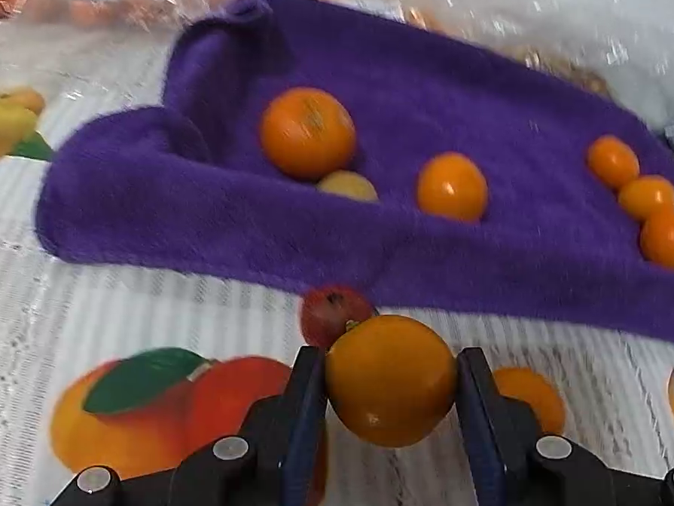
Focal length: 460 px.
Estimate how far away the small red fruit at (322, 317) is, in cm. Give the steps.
Real span ≈ 2.2 cm
Endpoints: (301, 333), (358, 291)
Span in the image = √((358 − 301)² + (333 − 291)²) = 71 px
Depth = focal length × real span ÷ span in the image = 460 × 2.2 ÷ 71 = 14.3 cm
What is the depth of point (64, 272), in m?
0.13
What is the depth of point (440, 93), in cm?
30.9
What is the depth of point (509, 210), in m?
0.23
